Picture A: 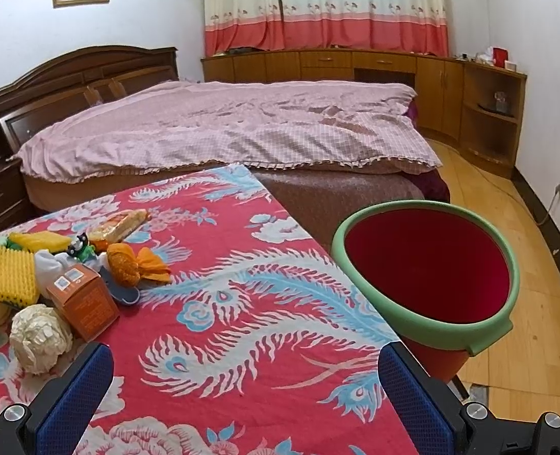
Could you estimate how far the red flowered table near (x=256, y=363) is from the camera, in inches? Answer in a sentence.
The red flowered table near (x=256, y=363) lies at roughly 8.3 inches from the camera.
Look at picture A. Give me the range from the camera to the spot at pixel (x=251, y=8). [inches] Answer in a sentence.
Judging by eye, the spot at pixel (x=251, y=8) is 112.1 inches from the camera.
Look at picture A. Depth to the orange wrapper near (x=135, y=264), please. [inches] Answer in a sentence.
The orange wrapper near (x=135, y=264) is at a depth of 11.1 inches.
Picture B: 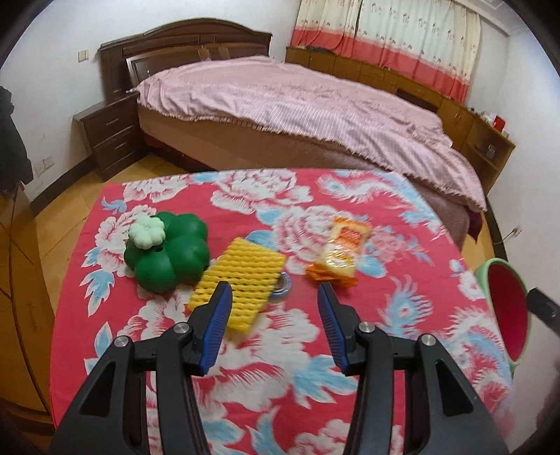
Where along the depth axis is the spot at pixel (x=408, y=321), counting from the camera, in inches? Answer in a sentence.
Relative to the camera, the spot at pixel (x=408, y=321) sits at a depth of 7.1 inches.
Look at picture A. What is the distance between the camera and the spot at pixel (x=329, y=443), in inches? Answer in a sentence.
In camera coordinates, the spot at pixel (x=329, y=443) has a depth of 6.1 inches.
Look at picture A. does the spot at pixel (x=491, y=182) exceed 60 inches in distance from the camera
yes
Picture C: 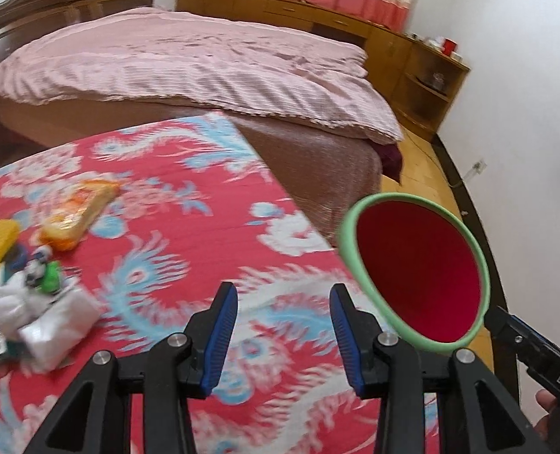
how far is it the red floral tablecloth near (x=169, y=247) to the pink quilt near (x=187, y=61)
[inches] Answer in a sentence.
The direct distance between the red floral tablecloth near (x=169, y=247) and the pink quilt near (x=187, y=61) works out to 29.8 inches.
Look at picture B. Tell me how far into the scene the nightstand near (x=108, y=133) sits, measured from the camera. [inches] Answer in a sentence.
The nightstand near (x=108, y=133) lies at roughly 37.4 inches from the camera.
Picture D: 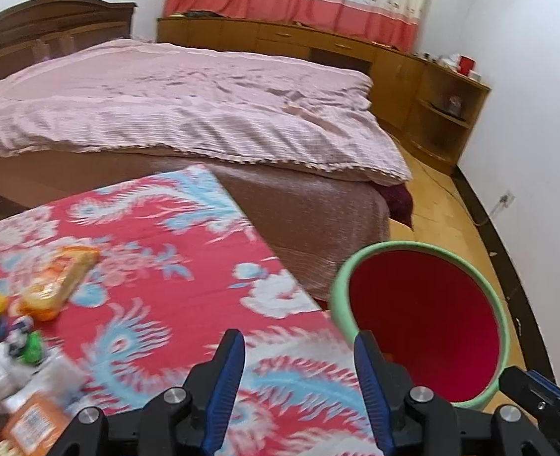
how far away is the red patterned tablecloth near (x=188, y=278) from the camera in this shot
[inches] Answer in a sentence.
The distance between the lens and the red patterned tablecloth near (x=188, y=278) is 10.9 inches.
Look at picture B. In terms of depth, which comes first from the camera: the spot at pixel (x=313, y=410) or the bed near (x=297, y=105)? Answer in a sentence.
The nearer to the camera, of the spot at pixel (x=313, y=410) and the bed near (x=297, y=105), is the spot at pixel (x=313, y=410).
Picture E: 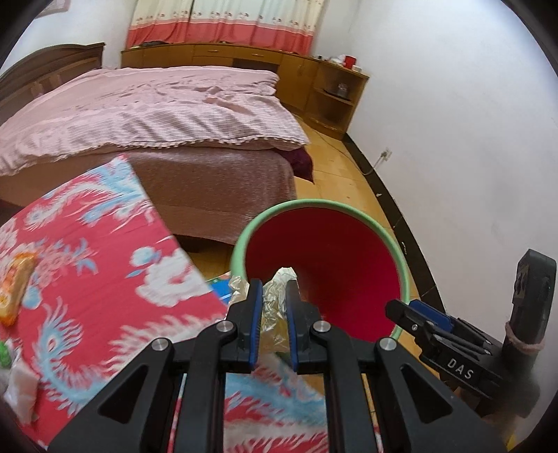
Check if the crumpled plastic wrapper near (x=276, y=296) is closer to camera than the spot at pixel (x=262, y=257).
yes
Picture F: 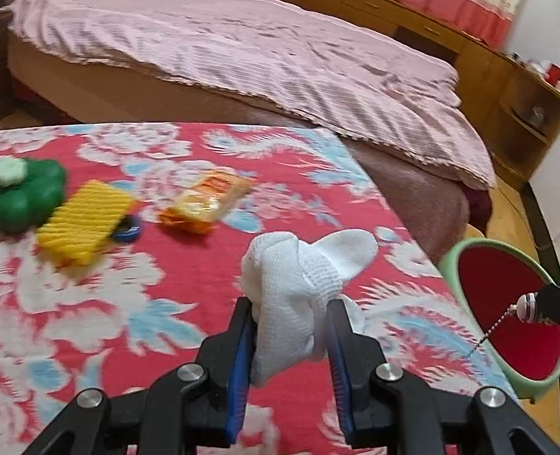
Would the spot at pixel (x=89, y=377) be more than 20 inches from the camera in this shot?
no
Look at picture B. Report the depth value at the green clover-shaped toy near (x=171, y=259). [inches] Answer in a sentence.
In camera coordinates, the green clover-shaped toy near (x=171, y=259) has a depth of 7.0 inches.
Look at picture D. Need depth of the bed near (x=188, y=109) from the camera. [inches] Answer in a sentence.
The bed near (x=188, y=109) lies at roughly 30.0 inches from the camera.
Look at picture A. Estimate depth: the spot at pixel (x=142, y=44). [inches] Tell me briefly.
The spot at pixel (x=142, y=44) sits 92.3 inches from the camera.
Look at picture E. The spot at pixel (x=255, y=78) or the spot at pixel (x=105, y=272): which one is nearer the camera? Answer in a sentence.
The spot at pixel (x=255, y=78) and the spot at pixel (x=105, y=272) differ in depth, and the closer of them is the spot at pixel (x=105, y=272).
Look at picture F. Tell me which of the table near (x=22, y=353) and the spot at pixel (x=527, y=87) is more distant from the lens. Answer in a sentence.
Measured from the camera, the farther of the table near (x=22, y=353) and the spot at pixel (x=527, y=87) is the spot at pixel (x=527, y=87).
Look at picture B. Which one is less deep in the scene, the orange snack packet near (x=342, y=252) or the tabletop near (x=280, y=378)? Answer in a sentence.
Looking at the orange snack packet near (x=342, y=252) and the tabletop near (x=280, y=378), the camera sits closer to the tabletop.
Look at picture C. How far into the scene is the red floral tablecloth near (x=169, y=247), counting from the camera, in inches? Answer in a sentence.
The camera is separated from the red floral tablecloth near (x=169, y=247) by 8.6 inches.
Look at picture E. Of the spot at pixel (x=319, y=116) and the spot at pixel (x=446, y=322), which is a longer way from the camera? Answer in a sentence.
Of the spot at pixel (x=319, y=116) and the spot at pixel (x=446, y=322), the one sitting further away is the spot at pixel (x=319, y=116).
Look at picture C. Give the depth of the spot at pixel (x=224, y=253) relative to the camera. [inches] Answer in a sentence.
The z-distance from the camera to the spot at pixel (x=224, y=253) is 9.0 inches.
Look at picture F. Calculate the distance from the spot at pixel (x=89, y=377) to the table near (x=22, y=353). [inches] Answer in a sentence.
The Euclidean distance from the spot at pixel (x=89, y=377) to the table near (x=22, y=353) measures 2.2 inches.
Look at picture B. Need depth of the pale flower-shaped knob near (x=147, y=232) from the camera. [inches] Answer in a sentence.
The photo places the pale flower-shaped knob near (x=147, y=232) at a depth of 6.9 inches.
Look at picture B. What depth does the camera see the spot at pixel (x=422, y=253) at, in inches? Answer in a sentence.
The depth at the spot at pixel (x=422, y=253) is 9.6 inches.
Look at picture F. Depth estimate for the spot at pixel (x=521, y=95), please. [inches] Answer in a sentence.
From the lens, the spot at pixel (x=521, y=95) is about 76.9 inches away.
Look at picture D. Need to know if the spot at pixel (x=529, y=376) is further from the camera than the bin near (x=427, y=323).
no
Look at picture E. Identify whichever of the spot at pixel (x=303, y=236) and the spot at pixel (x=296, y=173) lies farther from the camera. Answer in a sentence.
Depth comparison of the spot at pixel (x=303, y=236) and the spot at pixel (x=296, y=173): the farther is the spot at pixel (x=296, y=173).
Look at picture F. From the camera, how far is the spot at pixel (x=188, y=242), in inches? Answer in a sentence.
The z-distance from the camera to the spot at pixel (x=188, y=242) is 11.4 inches.
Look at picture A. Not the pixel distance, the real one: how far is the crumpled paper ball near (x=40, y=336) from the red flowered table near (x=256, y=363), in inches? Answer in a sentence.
Going straight from the crumpled paper ball near (x=40, y=336) to the red flowered table near (x=256, y=363) covers 6.8 inches.
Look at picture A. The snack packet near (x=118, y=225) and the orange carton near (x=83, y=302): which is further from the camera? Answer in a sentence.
Of the two, the snack packet near (x=118, y=225) and the orange carton near (x=83, y=302), the farther is the snack packet.
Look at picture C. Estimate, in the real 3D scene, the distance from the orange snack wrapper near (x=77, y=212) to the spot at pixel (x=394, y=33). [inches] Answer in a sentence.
The real-world distance between the orange snack wrapper near (x=77, y=212) and the spot at pixel (x=394, y=33) is approximately 112.8 inches.
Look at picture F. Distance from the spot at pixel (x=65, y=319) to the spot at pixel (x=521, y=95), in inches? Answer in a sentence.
The straight-line distance between the spot at pixel (x=521, y=95) and the spot at pixel (x=65, y=319) is 111.7 inches.
